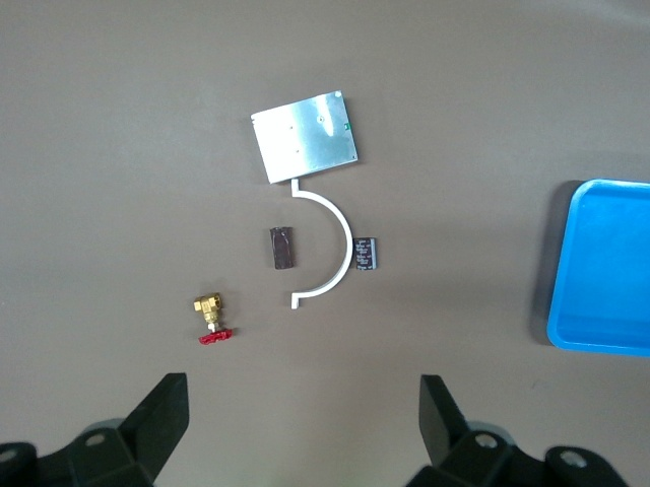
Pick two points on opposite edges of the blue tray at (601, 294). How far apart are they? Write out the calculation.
Physical size ≈ 26.4 cm
Edge pixels: (598, 180), (598, 351)
Apparent size = 351 − 180 = 171 px
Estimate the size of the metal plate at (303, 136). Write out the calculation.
Physical size ≈ 12.9 cm
Edge pixels: (260, 149), (350, 125)
Apparent size = √((350 − 260)² + (149 − 125)²) = 93 px
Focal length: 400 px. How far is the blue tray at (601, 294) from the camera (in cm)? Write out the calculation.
Distance from the camera = focal length × physical size ÷ apparent size = 400 × 26.4 ÷ 171 = 61.8 cm
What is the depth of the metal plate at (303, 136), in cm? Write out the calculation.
Distance from the camera = focal length × physical size ÷ apparent size = 400 × 12.9 ÷ 93 = 55.5 cm
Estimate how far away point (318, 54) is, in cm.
56.8
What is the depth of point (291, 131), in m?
0.547
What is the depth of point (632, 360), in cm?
64.0
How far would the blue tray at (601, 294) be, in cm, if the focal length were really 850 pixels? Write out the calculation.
Distance from the camera = focal length × physical size ÷ apparent size = 850 × 26.4 ÷ 171 = 131.2 cm
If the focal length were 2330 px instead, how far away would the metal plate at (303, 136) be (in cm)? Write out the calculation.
Distance from the camera = focal length × physical size ÷ apparent size = 2330 × 12.9 ÷ 93 = 323.2 cm
